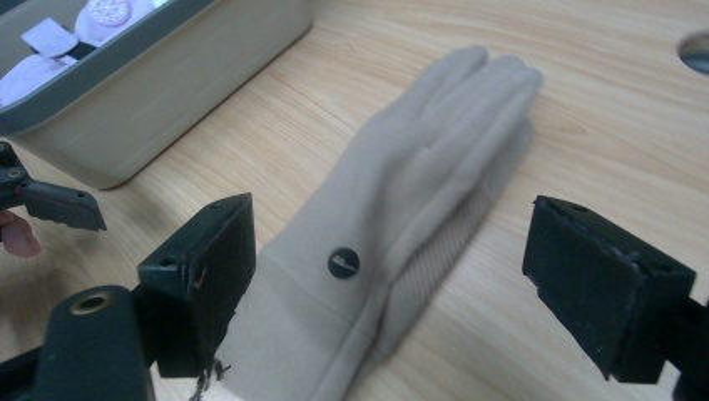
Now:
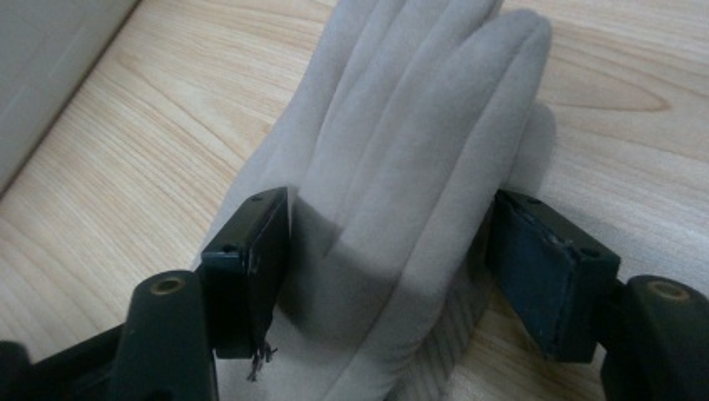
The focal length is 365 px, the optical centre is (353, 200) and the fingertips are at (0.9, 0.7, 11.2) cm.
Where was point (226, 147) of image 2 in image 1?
[347, 127]
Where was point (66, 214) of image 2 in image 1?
[228, 152]
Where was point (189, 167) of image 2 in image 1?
[321, 134]
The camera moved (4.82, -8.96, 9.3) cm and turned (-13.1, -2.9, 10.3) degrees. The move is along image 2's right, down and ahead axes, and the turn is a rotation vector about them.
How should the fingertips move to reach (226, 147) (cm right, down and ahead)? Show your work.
In image 1: (347, 127)
Lens distortion: small
With the camera's turn undone = (347, 127) rotated by (13.1, 2.9, -10.3) degrees = (344, 36)
Shift in x = 344 - 226 = 118 px
Pixels from centre = 344 - 353 = -9 px
Depth = (focal length * move right - pixels from centre * move ahead) / shift = (365 * 4.82 - (-9) * 9.3) / 118 = (1759.3 - (-83.7)) / 118 = 1843 / 118 = 15.6 cm
Right of the camera = (x - centre x) * depth / focal length = (226 - 353) * 15.6 / 365 = -5.4 cm
Down from the camera = (y - centre y) * depth / focal length = (147 - 200) * 15.6 / 365 = -2.3 cm
Offset = (right, down, depth) - fingertips = (-5.4, -2.3, 15.6) - (0.9, 0.7, 11.2) = (-6.3, -3.0, 4.4) cm
Between the fingers? no
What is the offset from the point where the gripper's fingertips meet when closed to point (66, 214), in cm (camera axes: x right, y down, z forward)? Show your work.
In image 1: (228, 152)
Lens distortion: small
With the camera's turn undone = (228, 152) rotated by (13.1, 2.9, -10.3) degrees = (228, 88)
Shift in x = 228 - 66 = 162 px
Pixels from centre = 228 - 353 = -125 px
Depth = (focal length * move right - pixels from centre * move ahead) / shift = (365 * 4.82 - (-125) * 9.3) / 162 = (1759.3 - (-1162.5)) / 162 = 2921.8 / 162 = 18.0 cm
Right of the camera ~ -14.4 cm
Down from the camera ~ 0.7 cm
Offset = (right, down, depth) - fingertips = (-14.4, 0.7, 18.0) - (0.9, 0.7, 11.2) = (-15.3, 0.0, 6.8) cm
Between the fingers? no
